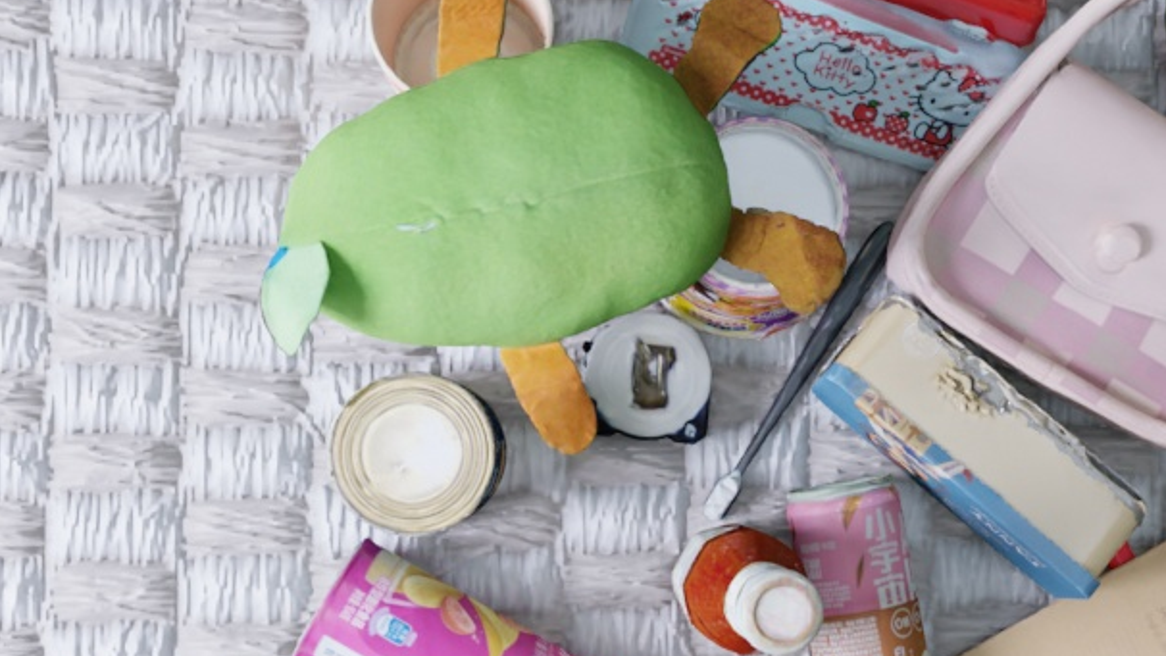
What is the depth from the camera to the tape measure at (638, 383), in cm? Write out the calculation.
Edge pixels: (650, 307), (649, 439)
Real size parallel to the image plane ≈ 6.6 cm
Size in the image = √((650 − 649)² + (439 − 307)²) = 132 px
Focal length ≈ 1770 px
Depth = focal length × real size / size in the image = 1770 × 6.6 / 132 = 88.5 cm
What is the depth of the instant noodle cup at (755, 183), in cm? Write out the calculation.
Edge pixels: (797, 125), (733, 337)
Real size parallel to the image plane ≈ 10.9 cm
Size in the image = √((797 − 733)² + (337 − 125)²) = 221 px
Depth = focal length × real size / size in the image = 1770 × 10.9 / 221 = 87.3 cm
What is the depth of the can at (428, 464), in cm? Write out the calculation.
Edge pixels: (329, 454), (505, 454)
Real size parallel to the image plane ≈ 8.3 cm
Size in the image = 505 − 329 = 176 px
Depth = focal length × real size / size in the image = 1770 × 8.3 / 176 = 83.5 cm
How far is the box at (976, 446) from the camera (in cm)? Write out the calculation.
Edge pixels: (847, 336), (1118, 560)
Real size parallel to the image plane ≈ 17.5 cm
Size in the image = √((1118 − 847)² + (560 − 336)²) = 352 px
Depth = focal length × real size / size in the image = 1770 × 17.5 / 352 = 88.0 cm
